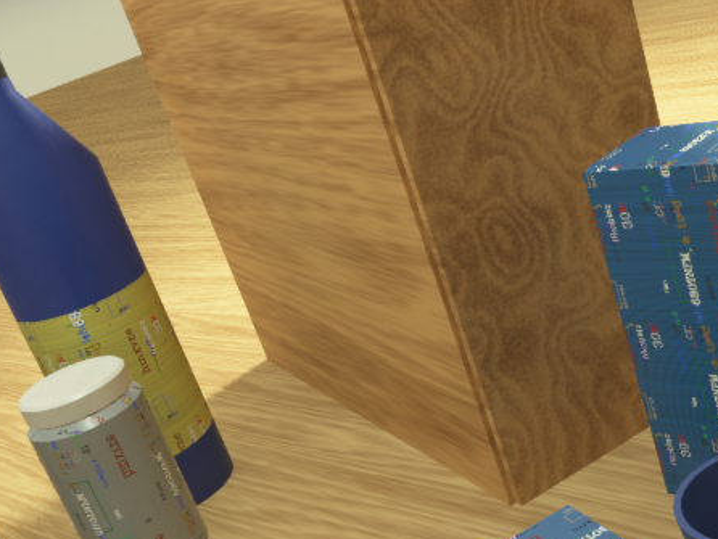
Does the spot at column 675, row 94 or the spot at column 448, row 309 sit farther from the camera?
The spot at column 675, row 94.
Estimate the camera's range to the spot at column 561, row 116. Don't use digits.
Five hundred seventy-six millimetres.
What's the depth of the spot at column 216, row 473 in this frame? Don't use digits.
Seven hundred fifty-four millimetres.
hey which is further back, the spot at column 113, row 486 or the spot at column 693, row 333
The spot at column 113, row 486.
